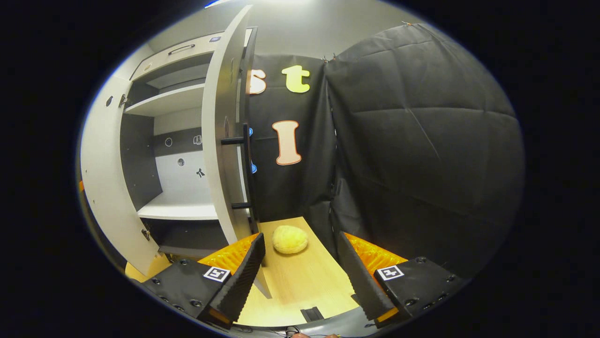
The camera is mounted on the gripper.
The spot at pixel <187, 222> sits 19.5 inches from the camera.
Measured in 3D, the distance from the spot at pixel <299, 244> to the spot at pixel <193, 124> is 29.3 inches.
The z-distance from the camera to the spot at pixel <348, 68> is 25.8 inches.
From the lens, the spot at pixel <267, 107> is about 32.6 inches away.
